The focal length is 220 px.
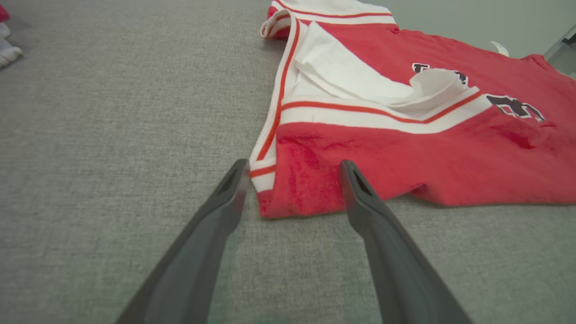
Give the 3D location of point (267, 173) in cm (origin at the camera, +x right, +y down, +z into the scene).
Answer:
(-1.0, 0.9, 11.1)

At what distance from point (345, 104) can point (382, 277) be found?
0.086 metres

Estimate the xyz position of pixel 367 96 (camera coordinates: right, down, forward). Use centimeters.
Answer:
(5.6, -4.1, 15.3)

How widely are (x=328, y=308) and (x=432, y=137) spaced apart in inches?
4.78

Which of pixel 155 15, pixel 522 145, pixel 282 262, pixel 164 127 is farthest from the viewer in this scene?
pixel 155 15

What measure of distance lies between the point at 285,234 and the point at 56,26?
0.242 meters

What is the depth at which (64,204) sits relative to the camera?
0.091 meters

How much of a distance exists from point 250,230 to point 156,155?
0.062 metres

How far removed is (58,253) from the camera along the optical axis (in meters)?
0.081

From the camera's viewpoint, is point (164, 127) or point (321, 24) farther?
point (321, 24)

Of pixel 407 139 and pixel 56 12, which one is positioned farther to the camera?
pixel 56 12

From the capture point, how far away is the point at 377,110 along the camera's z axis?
0.125 meters

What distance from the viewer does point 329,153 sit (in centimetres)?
11.5

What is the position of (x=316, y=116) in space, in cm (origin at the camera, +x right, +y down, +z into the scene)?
(1.5, -2.0, 11.4)

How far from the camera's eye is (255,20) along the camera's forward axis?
22.6 cm

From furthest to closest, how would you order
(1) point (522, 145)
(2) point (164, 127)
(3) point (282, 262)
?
1. (1) point (522, 145)
2. (2) point (164, 127)
3. (3) point (282, 262)

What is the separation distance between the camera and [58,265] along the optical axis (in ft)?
0.260

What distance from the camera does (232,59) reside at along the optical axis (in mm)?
171

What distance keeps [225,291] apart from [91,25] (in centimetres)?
22.8

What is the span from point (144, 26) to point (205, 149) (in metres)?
0.146

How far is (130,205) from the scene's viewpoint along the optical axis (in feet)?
0.315

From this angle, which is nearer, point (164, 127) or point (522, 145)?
point (164, 127)

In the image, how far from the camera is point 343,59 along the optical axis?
160mm
